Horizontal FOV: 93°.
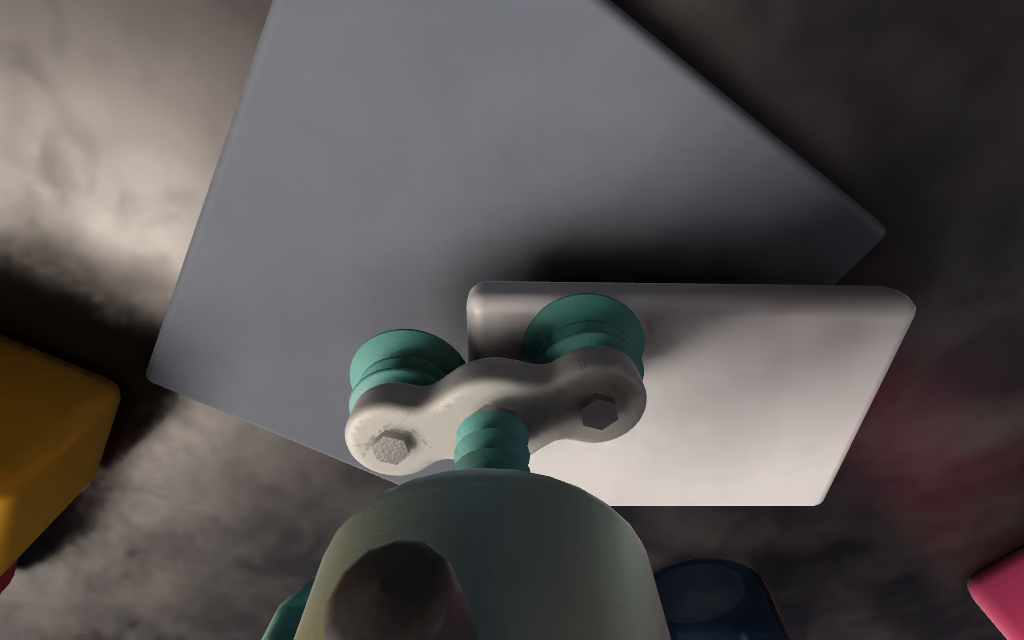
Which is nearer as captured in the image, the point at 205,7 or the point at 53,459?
the point at 205,7

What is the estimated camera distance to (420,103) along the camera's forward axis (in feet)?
0.424

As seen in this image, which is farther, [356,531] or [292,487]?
[292,487]

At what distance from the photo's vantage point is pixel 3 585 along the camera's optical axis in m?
0.226

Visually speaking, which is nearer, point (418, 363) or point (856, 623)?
point (418, 363)

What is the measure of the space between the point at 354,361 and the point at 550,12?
0.332ft

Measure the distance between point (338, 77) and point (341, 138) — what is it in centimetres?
1.5

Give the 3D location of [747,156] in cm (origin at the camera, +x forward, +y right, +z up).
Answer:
(13.7, 6.6, 4.6)

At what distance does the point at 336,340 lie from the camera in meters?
0.165

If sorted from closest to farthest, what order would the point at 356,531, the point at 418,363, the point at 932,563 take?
1. the point at 356,531
2. the point at 418,363
3. the point at 932,563

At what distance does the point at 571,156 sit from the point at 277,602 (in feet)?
0.869

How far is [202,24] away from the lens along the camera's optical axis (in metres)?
0.129

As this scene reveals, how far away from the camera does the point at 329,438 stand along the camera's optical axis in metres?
0.186

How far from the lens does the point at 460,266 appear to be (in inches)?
5.99

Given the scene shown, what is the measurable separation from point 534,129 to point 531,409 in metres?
0.075

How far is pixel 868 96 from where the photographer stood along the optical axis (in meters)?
0.139

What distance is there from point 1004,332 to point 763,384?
116mm

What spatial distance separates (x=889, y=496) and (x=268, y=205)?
277 millimetres

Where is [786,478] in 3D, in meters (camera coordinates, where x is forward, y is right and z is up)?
(0.157, 0.088, -0.051)

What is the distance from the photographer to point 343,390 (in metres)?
0.175

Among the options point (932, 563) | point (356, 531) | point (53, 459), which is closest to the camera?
point (356, 531)

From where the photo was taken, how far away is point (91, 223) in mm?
155

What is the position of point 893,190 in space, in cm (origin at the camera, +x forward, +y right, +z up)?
(15.2, 11.8, 4.0)
